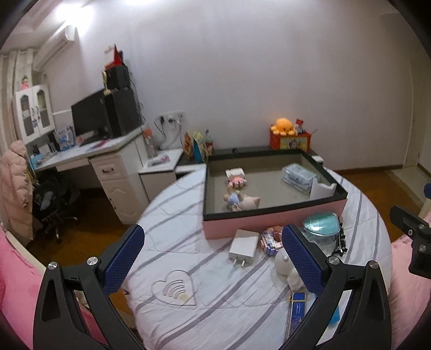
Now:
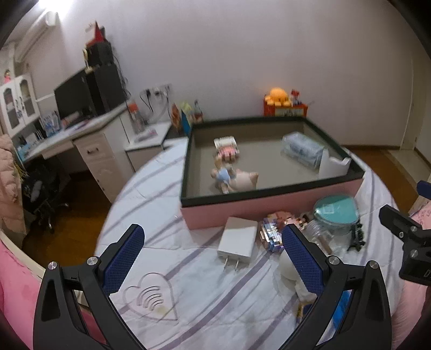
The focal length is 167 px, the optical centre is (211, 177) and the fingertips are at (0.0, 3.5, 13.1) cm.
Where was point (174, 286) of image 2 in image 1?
[194, 279]
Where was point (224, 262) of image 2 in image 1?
[233, 262]
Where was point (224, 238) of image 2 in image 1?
[233, 244]
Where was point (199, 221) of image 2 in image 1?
[214, 232]
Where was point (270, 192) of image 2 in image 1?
[269, 211]
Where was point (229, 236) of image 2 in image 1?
[237, 242]
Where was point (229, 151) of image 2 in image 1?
[238, 180]
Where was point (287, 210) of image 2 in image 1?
[282, 224]
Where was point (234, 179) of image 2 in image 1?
[242, 202]
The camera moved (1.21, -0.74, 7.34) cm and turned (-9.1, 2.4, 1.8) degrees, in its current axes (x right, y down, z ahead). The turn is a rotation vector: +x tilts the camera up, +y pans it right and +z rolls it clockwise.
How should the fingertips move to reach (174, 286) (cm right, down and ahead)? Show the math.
In image 1: (194, 279)
Lens distortion: noticeable, but triangulation still works here
With the camera's turn undone = (194, 279) rotated by (9.1, -2.4, -1.8) degrees = (191, 246)
Parallax in y = 246 - 286 = -40 px
Pixels from centre = 246 - 177 = 69 px
Depth = (focal length * move down - pixels from centre * move ahead) / parallax = (167 * (-0.74) - 69 * 7.34) / (-40) = (-123.58 - 506.46) / (-40) = -630.04 / (-40) = 15.8 cm
Right of the camera: about -4.3 cm
Down from the camera: about 12.5 cm
Offset = (right, down, depth) - fingertips = (-4.3, 12.5, 15.8) - (0.0, 3.5, 13.1) = (-4.3, 9.0, 2.7) cm
Between the fingers? no
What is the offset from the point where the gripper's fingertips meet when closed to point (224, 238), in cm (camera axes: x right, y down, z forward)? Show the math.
In image 1: (233, 244)
Lens distortion: too large to triangulate
Depth: about 18.1 cm
Right of the camera: about 1.4 cm
Down from the camera: about 7.0 cm
Offset = (right, down, depth) - fingertips = (1.4, 7.0, 18.1) - (0.0, 3.5, 13.1) = (1.4, 3.5, 5.0) cm
Between the fingers? no
